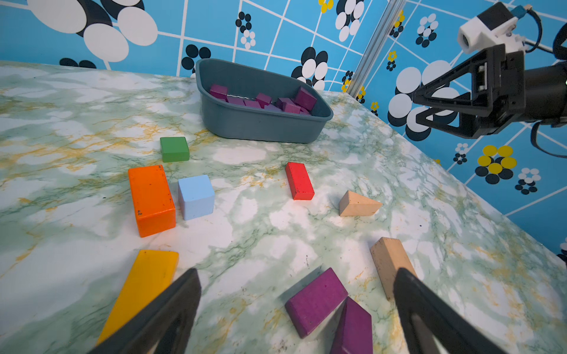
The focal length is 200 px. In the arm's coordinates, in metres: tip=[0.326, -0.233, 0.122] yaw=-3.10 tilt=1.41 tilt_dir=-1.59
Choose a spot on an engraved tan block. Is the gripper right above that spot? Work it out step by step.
Engraved tan block: at (390, 258)
Spot straight below the gripper: (248, 345)
Offset right in the image ≈ 0.148 m
Offset up in the image ≈ 0.078 m
Image right, in the arm's axes = (cos(yaw), sin(yaw)) = (cos(-3.10), sin(-3.10)) = (-0.999, -0.042)
Image up, in the arm's axes = (-sin(yaw), cos(yaw)) = (0.042, -0.999)
Move = offset right × image right + offset up × image up = 0.148 × (-0.999, -0.042) + 0.078 × (0.042, -0.999) = (-0.145, -0.084) m
New position = tip + move = (0.326, -0.233) + (-0.145, -0.084) = (0.181, -0.317) m
Distance to move = √((-0.145)² + (-0.084)²) = 0.168 m
Lined up (within 0.02 m)? 0.168 ≥ 0.02, so no
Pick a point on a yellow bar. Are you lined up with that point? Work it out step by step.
Yellow bar: at (150, 277)
Spot straight below the gripper: (248, 345)
Offset right in the image ≈ -0.086 m
Offset up in the image ≈ 0.030 m
Image right, in the arm's axes = (cos(yaw), sin(yaw)) = (cos(-3.10), sin(-3.10)) = (-0.999, -0.042)
Image up, in the arm's axes = (-sin(yaw), cos(yaw)) = (0.042, -0.999)
Move = offset right × image right + offset up × image up = -0.086 × (-0.999, -0.042) + 0.030 × (0.042, -0.999) = (0.087, -0.026) m
New position = tip + move = (0.326, -0.233) + (0.087, -0.026) = (0.413, -0.259) m
Distance to move = √(0.087² + (-0.026)²) = 0.091 m
Lined up (within 0.02 m)? 0.091 ≥ 0.02, so no
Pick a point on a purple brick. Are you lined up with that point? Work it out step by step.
Purple brick: at (314, 303)
Spot straight below the gripper: (248, 345)
Offset right in the image ≈ 0.053 m
Offset up in the image ≈ 0.030 m
Image right, in the arm's axes = (cos(yaw), sin(yaw)) = (cos(-3.10), sin(-3.10)) = (-0.999, -0.042)
Image up, in the arm's axes = (-sin(yaw), cos(yaw)) = (0.042, -0.999)
Move = offset right × image right + offset up × image up = 0.053 × (-0.999, -0.042) + 0.030 × (0.042, -0.999) = (-0.052, -0.032) m
New position = tip + move = (0.326, -0.233) + (-0.052, -0.032) = (0.274, -0.265) m
Distance to move = √((-0.052)² + (-0.032)²) = 0.061 m
Lined up (within 0.02 m)? 0.061 ≥ 0.02, so no
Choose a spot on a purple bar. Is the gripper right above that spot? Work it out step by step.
Purple bar: at (304, 100)
Spot straight below the gripper: (248, 345)
Offset right in the image ≈ 0.044 m
Offset up in the image ≈ 0.388 m
Image right, in the arm's axes = (cos(yaw), sin(yaw)) = (cos(-3.10), sin(-3.10)) = (-0.999, -0.042)
Image up, in the arm's axes = (-sin(yaw), cos(yaw)) = (0.042, -0.999)
Move = offset right × image right + offset up × image up = 0.044 × (-0.999, -0.042) + 0.388 × (0.042, -0.999) = (-0.028, -0.389) m
New position = tip + move = (0.326, -0.233) + (-0.028, -0.389) = (0.298, -0.622) m
Distance to move = √((-0.028)² + (-0.389)²) = 0.390 m
Lined up (within 0.02 m)? 0.390 ≥ 0.02, so no
